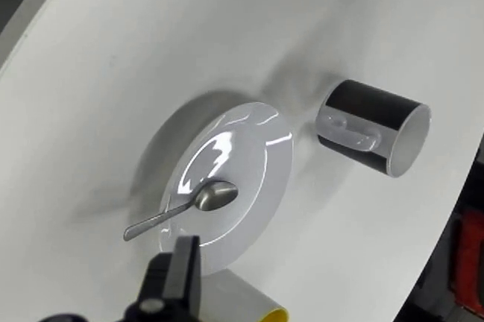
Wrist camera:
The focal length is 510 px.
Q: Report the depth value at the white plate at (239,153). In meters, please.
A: 0.508 meters, roughly.
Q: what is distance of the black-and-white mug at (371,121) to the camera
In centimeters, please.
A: Estimated at 55.1 centimeters.
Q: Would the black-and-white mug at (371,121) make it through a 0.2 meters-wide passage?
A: Yes
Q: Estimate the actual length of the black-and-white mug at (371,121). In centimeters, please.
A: About 12.5 centimeters.
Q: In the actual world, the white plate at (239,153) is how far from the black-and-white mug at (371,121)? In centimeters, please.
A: 15.4 centimeters
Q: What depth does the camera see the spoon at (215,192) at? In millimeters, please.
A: I'd estimate 495 millimeters.
